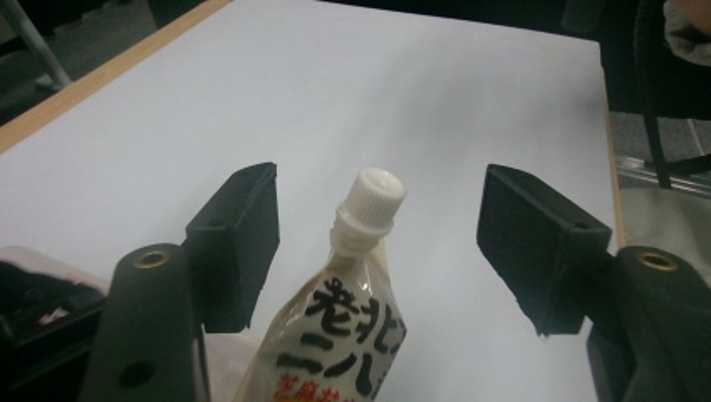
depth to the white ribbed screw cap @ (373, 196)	3.9 inches
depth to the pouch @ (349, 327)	3.9 inches
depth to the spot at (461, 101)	14.8 inches
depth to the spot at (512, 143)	13.1 inches
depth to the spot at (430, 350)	8.3 inches
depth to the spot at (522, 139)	13.2 inches
